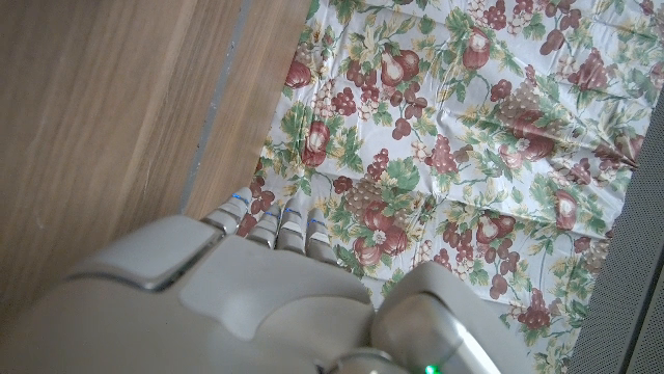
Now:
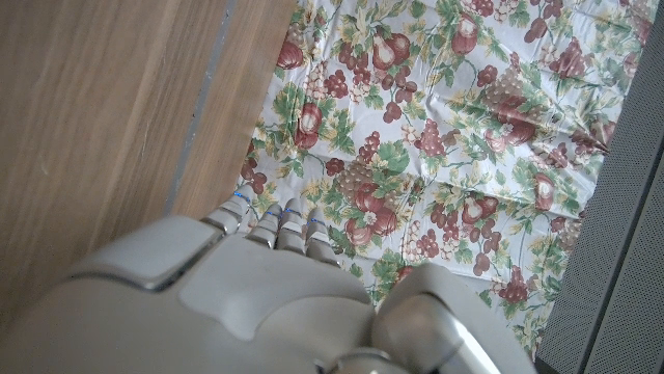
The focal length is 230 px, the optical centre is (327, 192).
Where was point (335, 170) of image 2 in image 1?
[343, 188]
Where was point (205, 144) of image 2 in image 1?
[211, 171]
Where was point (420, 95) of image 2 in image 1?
[431, 110]
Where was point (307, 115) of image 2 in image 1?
[315, 134]
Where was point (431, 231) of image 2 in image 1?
[443, 250]
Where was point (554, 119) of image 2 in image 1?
[575, 134]
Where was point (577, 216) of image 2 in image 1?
[603, 236]
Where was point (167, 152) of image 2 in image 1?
[171, 185]
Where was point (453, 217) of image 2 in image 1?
[467, 236]
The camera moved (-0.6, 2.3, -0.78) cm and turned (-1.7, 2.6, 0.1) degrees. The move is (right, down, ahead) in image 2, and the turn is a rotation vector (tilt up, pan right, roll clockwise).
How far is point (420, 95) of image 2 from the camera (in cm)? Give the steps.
Match in image 1: (431, 110)
Lens distortion: small, but non-square pixels can throw off triangulation
Depth by eye ≈ 55.8 cm
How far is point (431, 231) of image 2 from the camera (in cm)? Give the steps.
Match in image 1: (443, 250)
Lens distortion: small
Corrected for the turn = (443, 250) rotated by (1.7, -2.6, -0.1) degrees = (430, 241)
Shift in y = 241 − 231 = 10 px
Pixels from centre = 241 − 192 = 49 px
Depth = (focal length × move down − pixels from centre × move ahead) / shift = (230 × 2.3 − 49 × (-0.78)) / 10 = (529 − (-38.22)) / 10 = 567.22 / 10 = 56.7 cm
